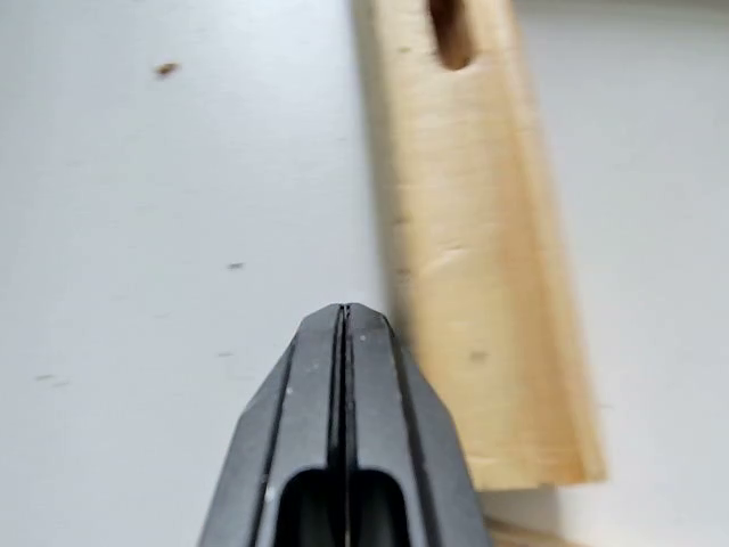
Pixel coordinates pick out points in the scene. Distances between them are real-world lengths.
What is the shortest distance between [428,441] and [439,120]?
0.261 ft

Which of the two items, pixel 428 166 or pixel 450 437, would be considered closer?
pixel 450 437

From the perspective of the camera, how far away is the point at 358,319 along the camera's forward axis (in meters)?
0.079

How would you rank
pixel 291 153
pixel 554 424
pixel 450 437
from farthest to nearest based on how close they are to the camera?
pixel 291 153 → pixel 554 424 → pixel 450 437

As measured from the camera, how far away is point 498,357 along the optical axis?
8.5 cm

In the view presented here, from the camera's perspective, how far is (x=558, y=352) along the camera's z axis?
0.086m

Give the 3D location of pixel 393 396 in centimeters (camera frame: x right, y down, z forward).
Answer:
(0.7, 1.8, 6.2)

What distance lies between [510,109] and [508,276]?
45mm

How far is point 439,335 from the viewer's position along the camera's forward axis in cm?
8.7

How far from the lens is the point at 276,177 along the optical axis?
0.107 m

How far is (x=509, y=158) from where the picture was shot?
0.300ft

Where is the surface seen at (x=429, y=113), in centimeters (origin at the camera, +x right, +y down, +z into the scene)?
(2.0, -4.8, 9.3)

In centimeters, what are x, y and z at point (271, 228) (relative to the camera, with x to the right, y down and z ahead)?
(-2.5, -2.0, 10.5)

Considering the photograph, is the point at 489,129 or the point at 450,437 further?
the point at 489,129

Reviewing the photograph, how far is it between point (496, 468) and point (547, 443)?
13mm

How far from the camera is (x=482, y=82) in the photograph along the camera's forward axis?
3.75 inches

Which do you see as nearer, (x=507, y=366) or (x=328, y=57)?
(x=507, y=366)

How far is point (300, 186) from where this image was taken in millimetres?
107

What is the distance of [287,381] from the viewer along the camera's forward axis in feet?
0.214

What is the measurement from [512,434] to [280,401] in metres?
0.055

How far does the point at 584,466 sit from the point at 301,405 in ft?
0.230

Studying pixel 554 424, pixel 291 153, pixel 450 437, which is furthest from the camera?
pixel 291 153

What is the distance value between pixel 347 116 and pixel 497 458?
0.347 ft
